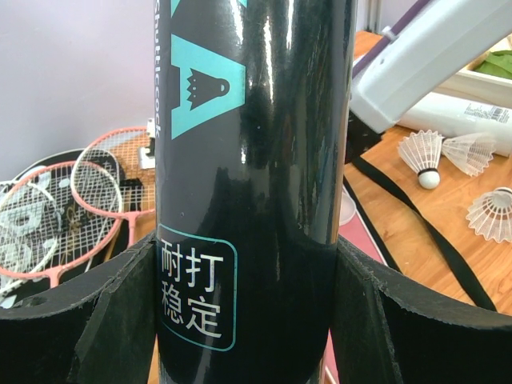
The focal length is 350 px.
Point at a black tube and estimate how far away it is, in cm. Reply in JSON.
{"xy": [255, 55], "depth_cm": 8.4}
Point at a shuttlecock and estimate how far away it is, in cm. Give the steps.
Location: (498, 216)
Opposite edges: (488, 192), (507, 241)
Size in the image = √((507 − 488)² + (241 − 192)²) = 53 px
Actual size ≈ 6.2 cm
Distance = focal length × actual size ÷ size in the image = 350 × 6.2 ÷ 53 = 40.9 cm
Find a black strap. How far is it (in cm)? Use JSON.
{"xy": [460, 268], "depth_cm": 39.3}
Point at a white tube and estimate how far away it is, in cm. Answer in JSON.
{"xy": [455, 116], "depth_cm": 51.7}
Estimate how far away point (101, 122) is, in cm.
69.5
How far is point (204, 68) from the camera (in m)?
0.087
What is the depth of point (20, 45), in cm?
55.7
